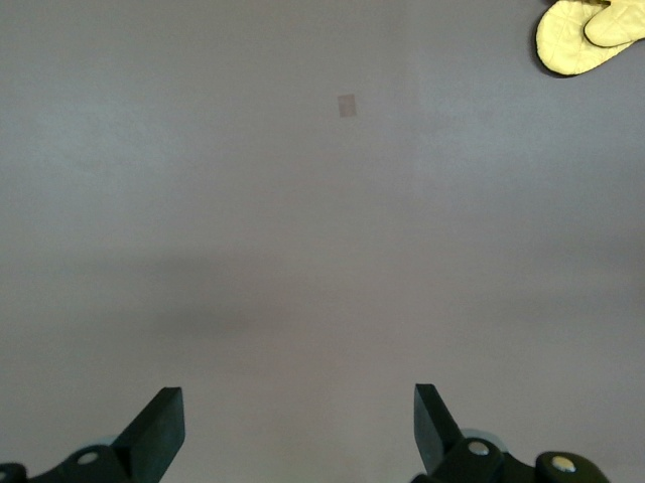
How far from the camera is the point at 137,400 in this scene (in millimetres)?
629

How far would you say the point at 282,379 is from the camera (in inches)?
24.34

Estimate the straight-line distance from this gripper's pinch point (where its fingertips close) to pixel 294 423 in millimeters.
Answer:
520

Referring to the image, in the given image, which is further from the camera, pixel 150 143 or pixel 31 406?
pixel 31 406

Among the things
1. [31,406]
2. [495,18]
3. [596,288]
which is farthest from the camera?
[31,406]

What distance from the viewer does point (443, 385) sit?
0.616m

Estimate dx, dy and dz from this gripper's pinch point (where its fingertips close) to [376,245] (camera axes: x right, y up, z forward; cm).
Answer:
(8.5, 6.3, 41.4)

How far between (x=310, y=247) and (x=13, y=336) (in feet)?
1.620

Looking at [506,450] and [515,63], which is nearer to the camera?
[515,63]

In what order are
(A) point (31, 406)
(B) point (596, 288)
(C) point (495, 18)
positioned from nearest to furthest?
1. (C) point (495, 18)
2. (B) point (596, 288)
3. (A) point (31, 406)

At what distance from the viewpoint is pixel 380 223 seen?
57.3 cm

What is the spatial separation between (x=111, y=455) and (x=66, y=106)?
0.601 metres

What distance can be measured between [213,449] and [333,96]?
0.590 metres

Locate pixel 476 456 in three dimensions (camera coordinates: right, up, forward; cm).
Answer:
(3.9, -5.4, 10.0)

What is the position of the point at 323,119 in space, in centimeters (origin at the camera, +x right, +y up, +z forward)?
(-0.4, 17.9, 55.0)

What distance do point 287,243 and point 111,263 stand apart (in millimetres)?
272

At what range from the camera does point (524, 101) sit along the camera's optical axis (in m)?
0.543

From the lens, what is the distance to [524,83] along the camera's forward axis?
1.767 ft

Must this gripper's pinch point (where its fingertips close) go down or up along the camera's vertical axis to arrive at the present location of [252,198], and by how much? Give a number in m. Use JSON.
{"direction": "up", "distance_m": 0.131}

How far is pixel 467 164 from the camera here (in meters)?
0.558

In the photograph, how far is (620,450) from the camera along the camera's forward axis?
2.069 feet

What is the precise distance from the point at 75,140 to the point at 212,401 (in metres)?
0.448

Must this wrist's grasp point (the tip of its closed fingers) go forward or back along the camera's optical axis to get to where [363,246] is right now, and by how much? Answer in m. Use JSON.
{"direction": "forward", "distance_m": 0.414}

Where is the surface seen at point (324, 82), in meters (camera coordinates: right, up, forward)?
(-0.002, 0.228, 0.542)

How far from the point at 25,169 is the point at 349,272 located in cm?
49.9

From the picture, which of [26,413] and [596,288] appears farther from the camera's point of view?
[26,413]

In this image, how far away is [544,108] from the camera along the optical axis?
544mm
